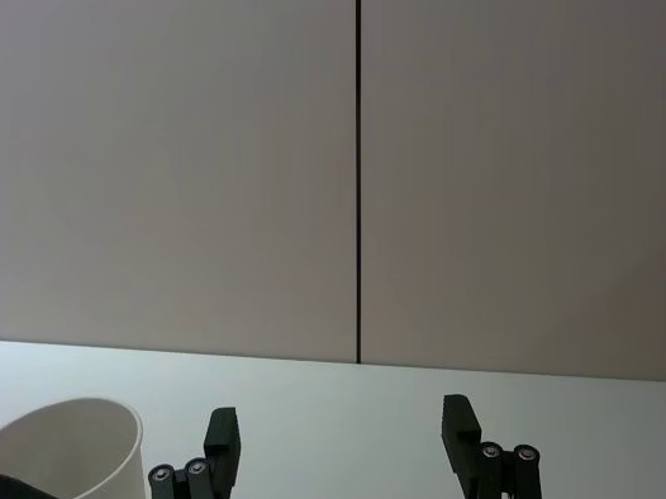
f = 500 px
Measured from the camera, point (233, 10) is 413mm away.
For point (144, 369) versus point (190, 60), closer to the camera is point (190, 60).
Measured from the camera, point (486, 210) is 449mm away.
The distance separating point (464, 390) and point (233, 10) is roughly 404mm.
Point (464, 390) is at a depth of 489mm.
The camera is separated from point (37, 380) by 513mm.
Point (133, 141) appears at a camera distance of 469mm.
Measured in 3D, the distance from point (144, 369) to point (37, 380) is 110mm.
